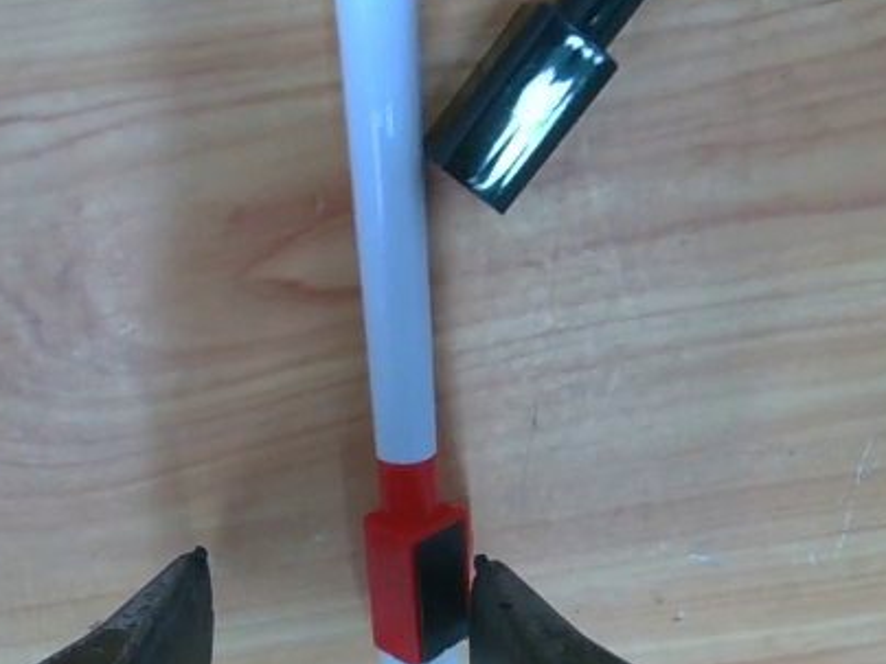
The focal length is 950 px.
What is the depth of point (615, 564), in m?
0.161
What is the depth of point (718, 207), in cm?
13.4
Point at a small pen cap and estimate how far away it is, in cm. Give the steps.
Pixel: (536, 82)
Endpoints: (502, 33), (591, 100)
Apparent size = √((591 − 502)² + (100 − 33)²) = 111 px
Physical size ≈ 1.4 cm
Distance = focal length × physical size / apparent size = 950 × 1.4 / 111 = 12.0 cm
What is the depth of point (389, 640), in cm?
15.4
